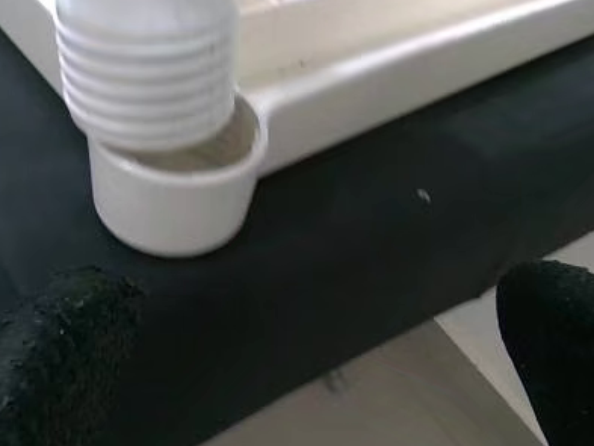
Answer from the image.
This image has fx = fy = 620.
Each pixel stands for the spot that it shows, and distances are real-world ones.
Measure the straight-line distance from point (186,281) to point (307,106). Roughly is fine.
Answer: 8 centimetres
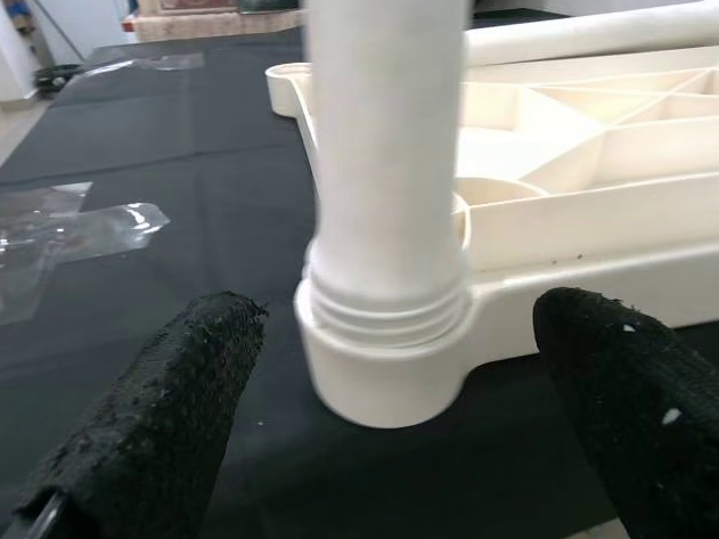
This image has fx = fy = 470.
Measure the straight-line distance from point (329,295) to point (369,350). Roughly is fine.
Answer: 2 centimetres
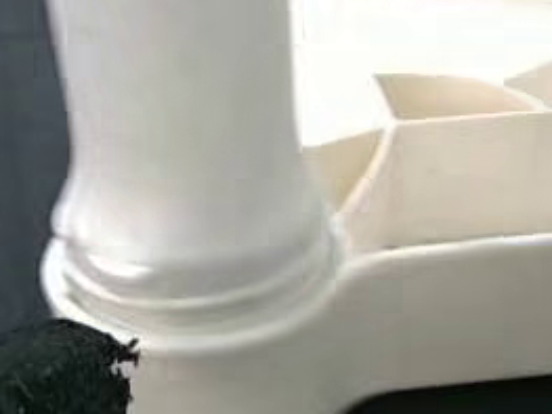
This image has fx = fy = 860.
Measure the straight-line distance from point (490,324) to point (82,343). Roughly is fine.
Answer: 10 centimetres
